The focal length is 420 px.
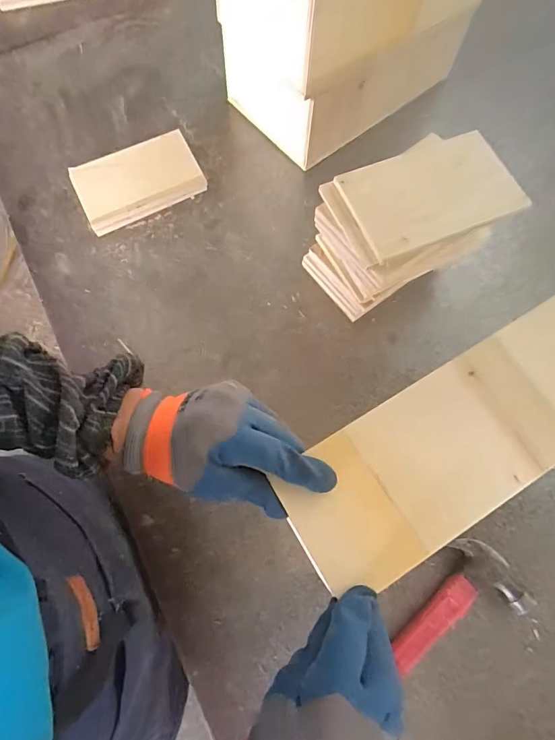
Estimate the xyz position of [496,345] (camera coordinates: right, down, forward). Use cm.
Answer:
(19.5, -2.2, 37.2)

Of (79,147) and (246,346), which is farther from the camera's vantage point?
(79,147)

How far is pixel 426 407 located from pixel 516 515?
29.0 cm

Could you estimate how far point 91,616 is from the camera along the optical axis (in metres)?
0.35

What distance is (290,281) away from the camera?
2.023 feet

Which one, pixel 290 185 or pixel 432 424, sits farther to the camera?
pixel 290 185

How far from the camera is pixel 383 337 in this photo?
59.8 centimetres

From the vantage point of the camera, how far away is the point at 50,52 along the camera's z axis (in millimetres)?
765

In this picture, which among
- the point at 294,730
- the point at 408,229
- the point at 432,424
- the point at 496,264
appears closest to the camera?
the point at 294,730

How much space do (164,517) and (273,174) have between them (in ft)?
1.82

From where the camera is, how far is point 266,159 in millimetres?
713

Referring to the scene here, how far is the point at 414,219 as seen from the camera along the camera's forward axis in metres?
0.45

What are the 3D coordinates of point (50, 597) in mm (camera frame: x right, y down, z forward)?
(-175, 175, 321)

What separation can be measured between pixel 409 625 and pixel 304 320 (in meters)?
0.40

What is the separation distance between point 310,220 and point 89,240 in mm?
338

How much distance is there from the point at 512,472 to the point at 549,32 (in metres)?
1.13

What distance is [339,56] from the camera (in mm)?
541

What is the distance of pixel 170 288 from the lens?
61.4cm

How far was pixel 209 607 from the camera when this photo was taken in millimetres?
491

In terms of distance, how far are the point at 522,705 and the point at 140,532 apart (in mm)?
469

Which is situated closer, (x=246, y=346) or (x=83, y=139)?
(x=246, y=346)

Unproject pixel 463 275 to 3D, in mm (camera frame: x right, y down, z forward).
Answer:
(279, -142, 630)

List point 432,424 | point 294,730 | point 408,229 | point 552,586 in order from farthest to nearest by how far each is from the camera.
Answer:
point 552,586 > point 408,229 > point 432,424 > point 294,730
